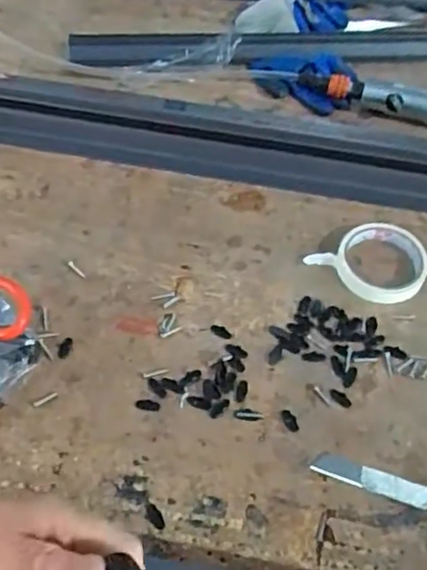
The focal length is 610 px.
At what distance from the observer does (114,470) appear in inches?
20.20

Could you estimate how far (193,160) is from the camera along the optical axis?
0.72m

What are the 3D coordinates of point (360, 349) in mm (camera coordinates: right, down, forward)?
(141, 63, 584)

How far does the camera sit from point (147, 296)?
61.7 cm

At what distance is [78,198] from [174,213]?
0.389 feet

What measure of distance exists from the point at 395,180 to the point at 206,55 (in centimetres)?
29.9

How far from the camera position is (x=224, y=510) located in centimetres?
49.6

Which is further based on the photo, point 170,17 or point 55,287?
point 170,17

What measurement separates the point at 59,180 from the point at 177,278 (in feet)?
0.65

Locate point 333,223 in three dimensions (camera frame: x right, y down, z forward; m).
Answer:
(0.131, -0.067, 0.670)

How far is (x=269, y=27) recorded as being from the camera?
81.5 cm

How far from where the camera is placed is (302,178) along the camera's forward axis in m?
0.73

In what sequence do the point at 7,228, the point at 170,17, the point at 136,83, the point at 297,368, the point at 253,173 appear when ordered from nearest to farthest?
the point at 297,368 → the point at 7,228 → the point at 253,173 → the point at 136,83 → the point at 170,17

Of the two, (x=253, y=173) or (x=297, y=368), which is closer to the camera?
(x=297, y=368)

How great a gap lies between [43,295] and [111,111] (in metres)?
0.22

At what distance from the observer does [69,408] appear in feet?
1.79

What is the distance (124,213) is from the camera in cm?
66.2

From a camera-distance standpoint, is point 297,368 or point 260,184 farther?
point 260,184

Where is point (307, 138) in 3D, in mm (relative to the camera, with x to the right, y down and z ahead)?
(104, -161, 687)

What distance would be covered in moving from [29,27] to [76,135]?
0.784 ft

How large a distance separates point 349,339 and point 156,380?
0.19 metres

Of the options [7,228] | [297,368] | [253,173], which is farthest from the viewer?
[253,173]

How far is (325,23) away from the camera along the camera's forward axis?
87.9 cm
